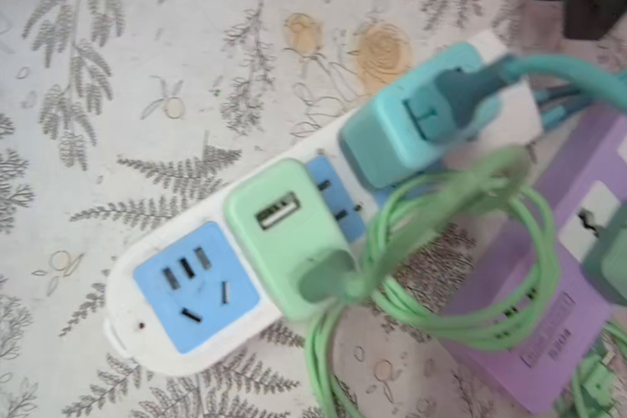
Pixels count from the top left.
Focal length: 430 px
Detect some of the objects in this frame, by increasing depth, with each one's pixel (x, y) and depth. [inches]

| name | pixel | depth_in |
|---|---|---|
| green power adapter | [281, 219] | 4.6 |
| blue power adapter | [408, 126] | 4.9 |
| white power strip | [132, 326] | 5.9 |
| teal cable | [554, 116] | 8.2 |

